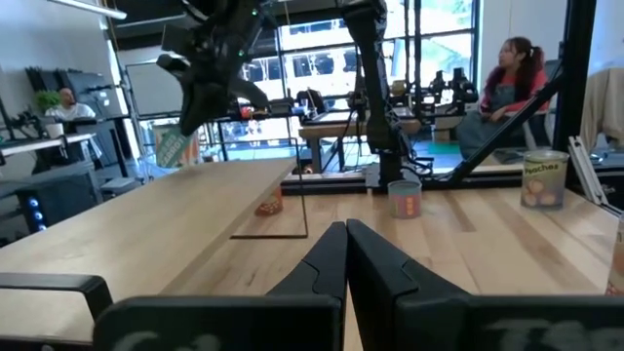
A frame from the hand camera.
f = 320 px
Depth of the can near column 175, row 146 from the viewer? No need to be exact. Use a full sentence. The distance between the lens and the can near column 175, row 146 is 0.45 meters.
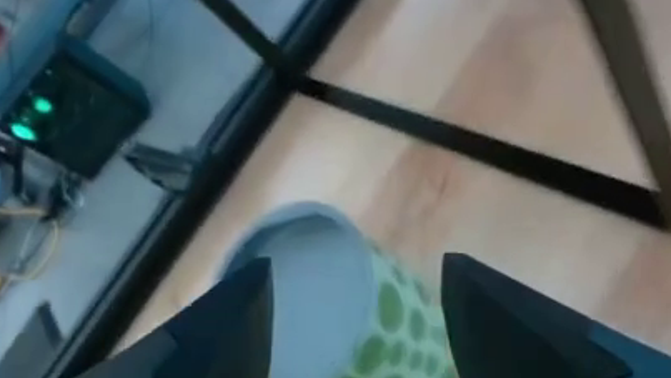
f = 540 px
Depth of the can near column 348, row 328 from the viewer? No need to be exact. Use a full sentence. The distance between the lens and the can near column 348, row 328 is 0.14 meters.
